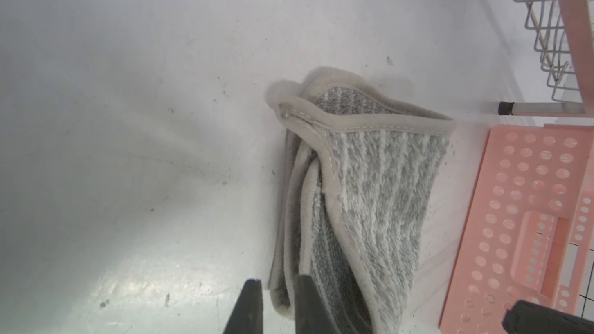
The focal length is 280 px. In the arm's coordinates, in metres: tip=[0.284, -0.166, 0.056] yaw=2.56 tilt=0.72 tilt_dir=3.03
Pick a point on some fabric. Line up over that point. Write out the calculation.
Fabric: at (365, 144)
Where the gripper would land: (209, 237)
Error right in the picture ≈ 0.079 m
Error up in the picture ≈ 0.034 m
Picture right, in the arm's axes = (cos(yaw), sin(yaw)) = (cos(2.56), sin(2.56)) = (-0.836, 0.549)
Picture up, in the arm's axes = (-sin(yaw), cos(yaw)) = (-0.549, -0.836)
Move = error right · picture right + error up · picture up = 0.079 · (-0.836, 0.549) + 0.034 · (-0.549, -0.836) = (-0.085, 0.015) m
New position = tip + move = (0.284, -0.166) + (-0.085, 0.015) = (0.199, -0.151) m
Distance to move = √((-0.085)² + 0.015²) = 0.086 m
Already lined up (within 0.02 m)? 0.086 ≥ 0.02, so no
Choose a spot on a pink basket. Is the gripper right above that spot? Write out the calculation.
Pink basket: at (537, 193)
Where the gripper would land: (209, 237)
Error right in the picture ≈ 0.335 m
Error up in the picture ≈ -0.043 m, ignoring height (the point only appears above the landing spot because of the viewpoint)
Picture right, in the arm's axes = (cos(yaw), sin(yaw)) = (cos(2.56), sin(2.56)) = (-0.836, 0.549)
Picture up, in the arm's axes = (-sin(yaw), cos(yaw)) = (-0.549, -0.836)
Move = error right · picture right + error up · picture up = 0.335 · (-0.836, 0.549) + (-0.043) · (-0.549, -0.836) = (-0.256, 0.220) m
New position = tip + move = (0.284, -0.166) + (-0.256, 0.220) = (0.028, 0.054) m
Distance to move = √((-0.256)² + 0.220²) = 0.338 m
Lined up (within 0.02 m)? 0.338 ≥ 0.02, so no
